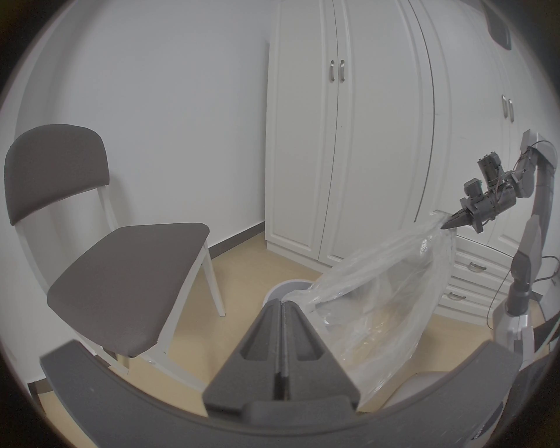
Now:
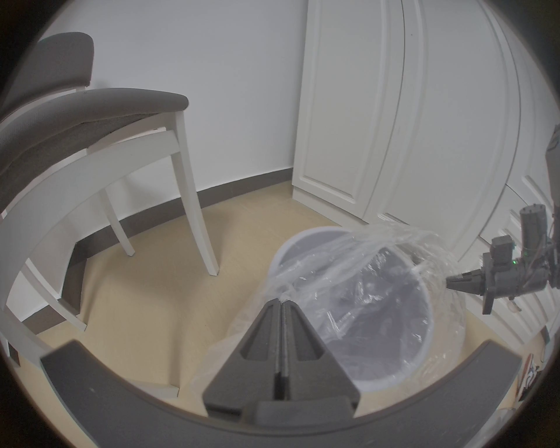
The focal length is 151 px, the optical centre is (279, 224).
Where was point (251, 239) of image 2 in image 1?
[242, 287]
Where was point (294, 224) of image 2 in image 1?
[271, 270]
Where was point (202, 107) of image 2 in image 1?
[193, 192]
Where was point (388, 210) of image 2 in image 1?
[333, 253]
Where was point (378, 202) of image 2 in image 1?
[326, 249]
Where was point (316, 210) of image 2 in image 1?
[286, 256]
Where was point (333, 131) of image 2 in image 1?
[290, 204]
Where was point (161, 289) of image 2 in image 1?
[188, 331]
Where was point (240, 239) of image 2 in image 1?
[235, 288]
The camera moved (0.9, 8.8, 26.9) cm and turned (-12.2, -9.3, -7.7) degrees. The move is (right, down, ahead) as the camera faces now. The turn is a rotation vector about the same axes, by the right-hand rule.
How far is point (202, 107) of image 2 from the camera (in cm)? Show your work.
Match in image 1: (193, 192)
Lens distortion: too large to triangulate
Depth ≈ 47.1 cm
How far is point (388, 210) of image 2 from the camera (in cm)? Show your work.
Match in image 1: (333, 253)
Lens distortion: too large to triangulate
Depth ≈ 47.2 cm
